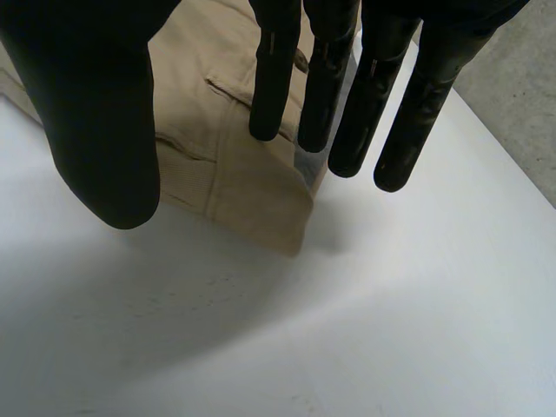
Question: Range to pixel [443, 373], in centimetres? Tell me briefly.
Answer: From where the picture was taken, pixel [443, 373] is about 16.5 centimetres away.

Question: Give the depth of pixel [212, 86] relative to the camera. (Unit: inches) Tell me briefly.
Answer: In camera coordinates, pixel [212, 86] has a depth of 6.8 inches.

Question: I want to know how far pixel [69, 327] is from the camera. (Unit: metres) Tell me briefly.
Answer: The range from the camera to pixel [69, 327] is 0.093 metres.

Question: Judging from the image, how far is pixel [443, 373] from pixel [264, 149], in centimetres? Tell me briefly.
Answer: Going straight from pixel [443, 373] to pixel [264, 149] covers 14.0 centimetres.

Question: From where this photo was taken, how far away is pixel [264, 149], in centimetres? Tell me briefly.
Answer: Pixel [264, 149] has a depth from the camera of 17.1 centimetres.

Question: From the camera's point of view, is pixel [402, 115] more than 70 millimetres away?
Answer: yes

